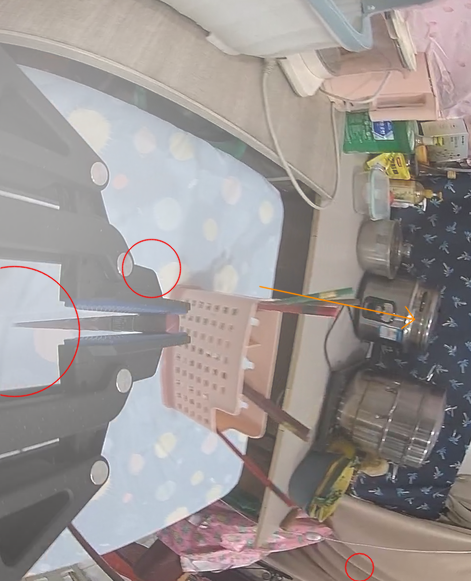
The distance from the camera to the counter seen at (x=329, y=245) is 69 centimeters.
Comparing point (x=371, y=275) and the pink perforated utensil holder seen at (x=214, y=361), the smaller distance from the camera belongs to the pink perforated utensil holder seen at (x=214, y=361).
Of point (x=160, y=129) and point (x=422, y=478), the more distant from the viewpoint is point (x=422, y=478).
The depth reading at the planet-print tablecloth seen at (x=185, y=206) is 41 centimeters.
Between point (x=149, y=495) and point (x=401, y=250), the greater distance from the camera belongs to point (x=401, y=250).
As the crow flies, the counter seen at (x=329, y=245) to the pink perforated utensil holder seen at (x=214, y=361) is 47 centimeters.
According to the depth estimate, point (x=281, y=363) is 76 centimeters from the camera.
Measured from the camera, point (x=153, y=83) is 26 centimeters away.
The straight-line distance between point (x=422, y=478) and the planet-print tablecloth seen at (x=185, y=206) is 126 centimeters.
